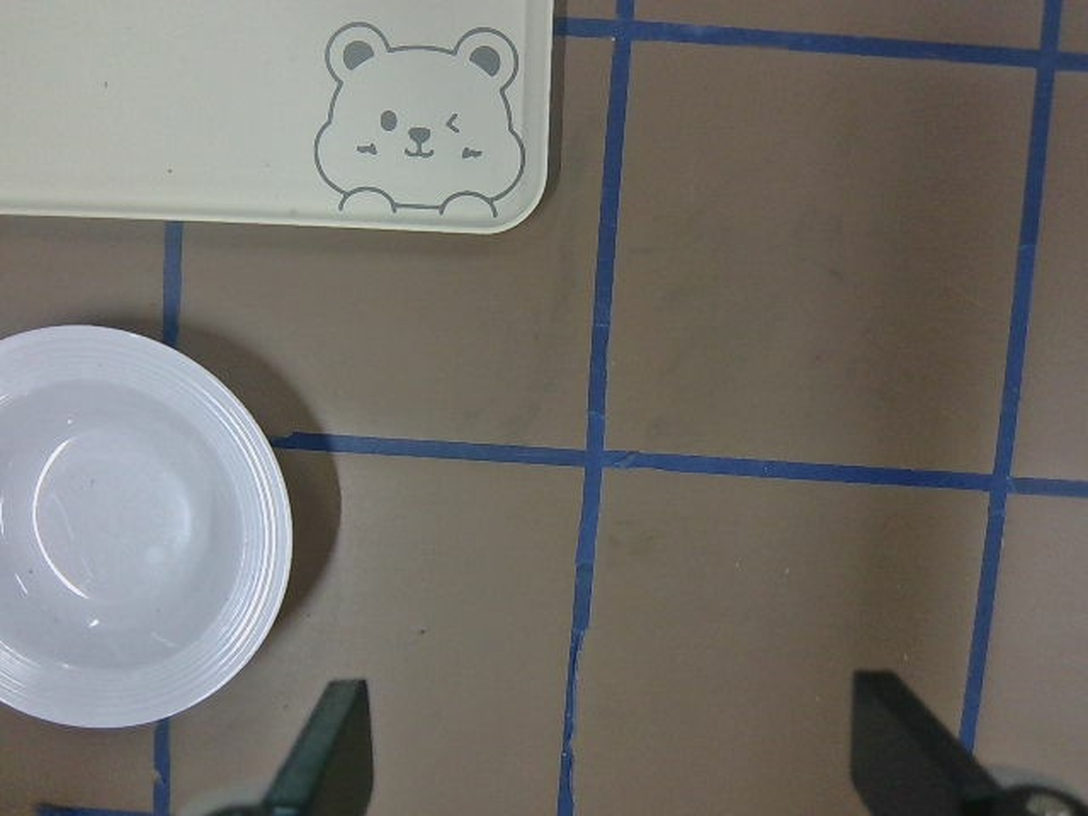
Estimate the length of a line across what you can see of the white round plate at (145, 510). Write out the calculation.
Real size: about 21.6 cm
Opposite edges: (145, 339), (145, 721)
Size in pixels = 721 - 339 = 382 px
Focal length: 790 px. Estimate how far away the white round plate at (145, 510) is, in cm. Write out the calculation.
Distance from the camera = focal length * real size / size in pixels = 790 * 21.6 / 382 = 44.7 cm
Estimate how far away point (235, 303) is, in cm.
44.4
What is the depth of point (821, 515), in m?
0.458
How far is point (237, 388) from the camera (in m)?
0.449
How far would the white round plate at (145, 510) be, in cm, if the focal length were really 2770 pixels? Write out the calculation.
Distance from the camera = focal length * real size / size in pixels = 2770 * 21.6 / 382 = 156.6 cm
